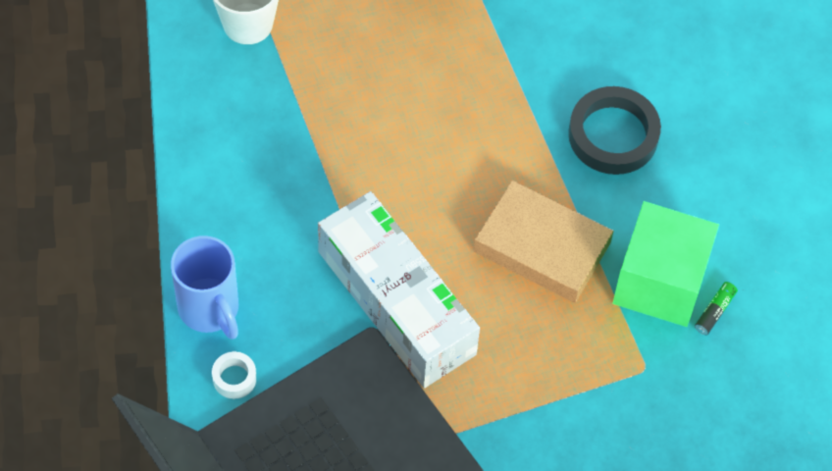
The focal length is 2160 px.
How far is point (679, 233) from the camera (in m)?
2.364
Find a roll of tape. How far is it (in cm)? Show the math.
Position in the image: (234, 361)
Edge pixels: (234, 352), (234, 397)
Size in pixels = 397 - 352 = 45 px
Real size ≈ 5.0 cm
Depth = focal length × real size / size in pixels = 2160 × 5.0 / 45 = 240.0 cm
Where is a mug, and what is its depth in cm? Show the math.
Position in the image: (206, 286)
Edge pixels: (175, 291), (237, 285)
Size in pixels = √((237 - 175)² + (291 - 285)²) = 62 px
Real size ≈ 6.6 cm
Depth = focal length × real size / size in pixels = 2160 × 6.6 / 62 = 229.9 cm
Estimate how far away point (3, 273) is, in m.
3.406
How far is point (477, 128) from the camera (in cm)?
252.0
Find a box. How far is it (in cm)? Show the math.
Position in the image: (397, 288)
Edge pixels: (338, 211), (457, 365)
Size in pixels = √((457 - 338)² + (365 - 211)²) = 195 px
Real size ≈ 21.5 cm
Depth = focal length × real size / size in pixels = 2160 × 21.5 / 195 = 238.2 cm
